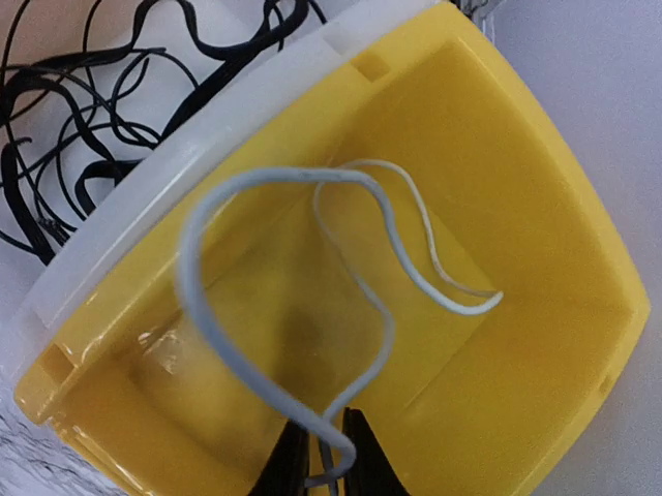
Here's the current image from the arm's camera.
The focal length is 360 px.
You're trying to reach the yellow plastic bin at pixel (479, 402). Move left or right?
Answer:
right
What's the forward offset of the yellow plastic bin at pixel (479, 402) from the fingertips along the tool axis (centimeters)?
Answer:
1.5
